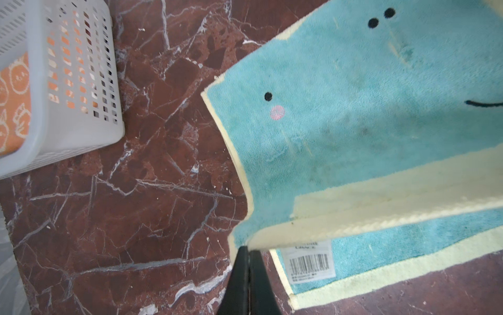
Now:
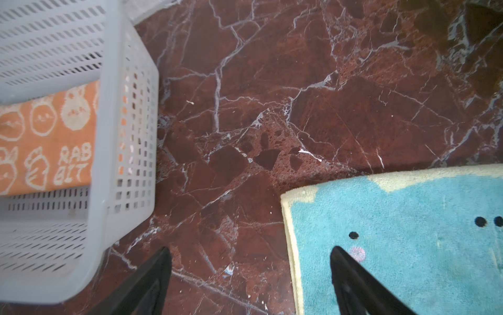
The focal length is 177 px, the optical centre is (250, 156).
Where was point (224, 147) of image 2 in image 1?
[176, 61]
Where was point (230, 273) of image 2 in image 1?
[196, 171]
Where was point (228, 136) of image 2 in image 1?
[178, 50]
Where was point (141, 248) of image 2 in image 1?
[120, 171]
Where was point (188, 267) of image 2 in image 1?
[160, 176]
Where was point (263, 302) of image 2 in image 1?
[227, 189]
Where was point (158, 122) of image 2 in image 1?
[117, 56]
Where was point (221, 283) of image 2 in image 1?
[190, 182]
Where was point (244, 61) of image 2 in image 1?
out of view
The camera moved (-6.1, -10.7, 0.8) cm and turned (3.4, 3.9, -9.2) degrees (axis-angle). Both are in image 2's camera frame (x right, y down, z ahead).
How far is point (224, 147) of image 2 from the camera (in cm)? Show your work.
Match in image 1: (176, 61)
Lens distortion: small, but non-square pixels can throw off triangulation
Depth by eye ≈ 22.4 cm
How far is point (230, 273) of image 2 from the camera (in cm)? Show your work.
Match in image 1: (196, 171)
Lens distortion: small, but non-square pixels can throw off triangulation
Depth by eye ≈ 20.3 cm
